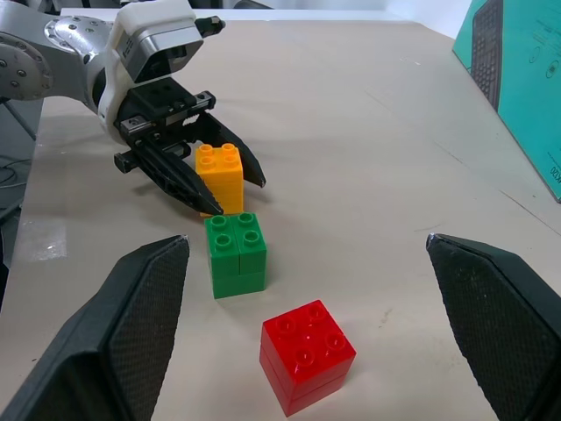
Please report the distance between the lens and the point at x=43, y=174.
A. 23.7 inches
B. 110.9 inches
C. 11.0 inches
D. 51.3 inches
C
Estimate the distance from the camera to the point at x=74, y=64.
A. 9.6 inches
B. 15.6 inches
A
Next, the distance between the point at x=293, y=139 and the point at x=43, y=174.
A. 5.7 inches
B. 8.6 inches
B
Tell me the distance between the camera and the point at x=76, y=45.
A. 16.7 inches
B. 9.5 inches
B
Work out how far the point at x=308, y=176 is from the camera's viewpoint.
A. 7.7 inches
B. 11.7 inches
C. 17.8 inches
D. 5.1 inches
B
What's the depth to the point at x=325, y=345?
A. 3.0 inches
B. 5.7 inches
B
